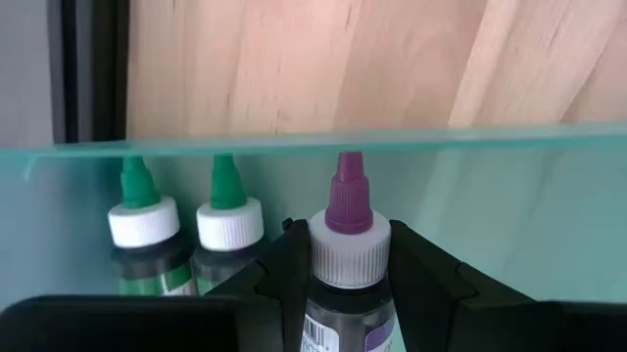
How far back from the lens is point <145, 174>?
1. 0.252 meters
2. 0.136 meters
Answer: 2. 0.136 meters
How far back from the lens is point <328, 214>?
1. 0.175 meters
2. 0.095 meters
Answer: 2. 0.095 meters
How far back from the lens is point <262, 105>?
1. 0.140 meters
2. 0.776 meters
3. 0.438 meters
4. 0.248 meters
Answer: 1. 0.140 meters
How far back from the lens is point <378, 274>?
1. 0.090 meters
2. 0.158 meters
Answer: 1. 0.090 meters
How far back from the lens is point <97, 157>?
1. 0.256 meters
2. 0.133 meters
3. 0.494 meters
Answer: 2. 0.133 meters
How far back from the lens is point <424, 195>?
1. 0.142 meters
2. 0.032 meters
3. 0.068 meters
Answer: 1. 0.142 meters
